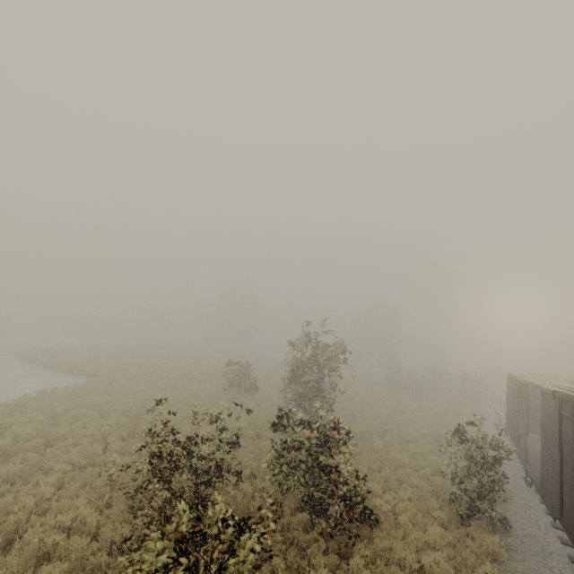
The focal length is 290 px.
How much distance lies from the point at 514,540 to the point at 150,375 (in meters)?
25.5

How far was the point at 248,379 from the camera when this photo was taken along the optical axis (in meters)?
24.4

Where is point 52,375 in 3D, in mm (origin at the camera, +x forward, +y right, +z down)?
(23609, -19293, 7267)

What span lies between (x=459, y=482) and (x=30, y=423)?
61.4ft

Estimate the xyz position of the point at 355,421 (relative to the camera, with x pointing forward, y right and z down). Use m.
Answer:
(21.33, 5.10, 10.03)

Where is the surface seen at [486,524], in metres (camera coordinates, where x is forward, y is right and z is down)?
(9.59, 6.67, 7.92)

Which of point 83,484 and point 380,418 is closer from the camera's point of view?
point 83,484

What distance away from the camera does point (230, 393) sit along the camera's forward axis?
23844mm

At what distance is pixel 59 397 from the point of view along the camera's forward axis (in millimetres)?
17188

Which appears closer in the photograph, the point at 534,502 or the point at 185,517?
the point at 185,517

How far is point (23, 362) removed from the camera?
26438 mm

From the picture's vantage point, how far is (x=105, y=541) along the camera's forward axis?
287 inches

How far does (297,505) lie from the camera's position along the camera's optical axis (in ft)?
32.9

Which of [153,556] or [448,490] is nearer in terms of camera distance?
[153,556]

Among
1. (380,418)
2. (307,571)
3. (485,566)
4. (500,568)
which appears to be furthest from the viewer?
(380,418)

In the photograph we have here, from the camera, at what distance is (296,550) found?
24.0ft

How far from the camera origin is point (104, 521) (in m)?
7.80

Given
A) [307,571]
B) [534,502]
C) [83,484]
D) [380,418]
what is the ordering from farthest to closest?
1. [380,418]
2. [534,502]
3. [83,484]
4. [307,571]

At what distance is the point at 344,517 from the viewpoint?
8.53 m

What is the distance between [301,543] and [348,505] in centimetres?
169

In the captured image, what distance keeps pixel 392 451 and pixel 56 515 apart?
15310mm

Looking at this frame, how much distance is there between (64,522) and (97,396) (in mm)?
12644
